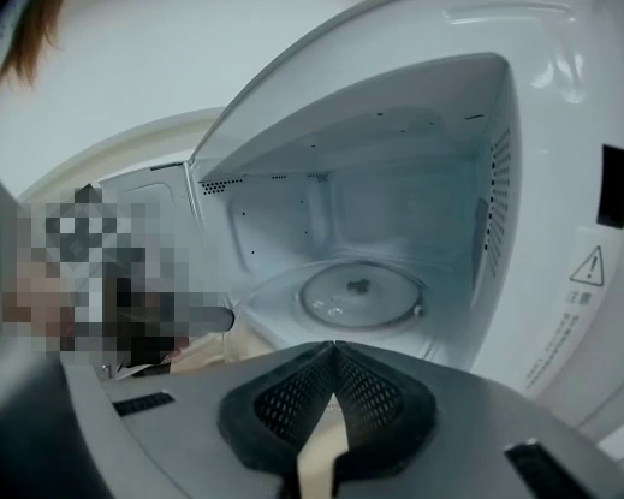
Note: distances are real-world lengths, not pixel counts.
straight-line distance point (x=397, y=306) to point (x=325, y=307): 91 mm
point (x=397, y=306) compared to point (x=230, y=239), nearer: point (x=397, y=306)
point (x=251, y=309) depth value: 231 mm
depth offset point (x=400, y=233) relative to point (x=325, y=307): 73 mm
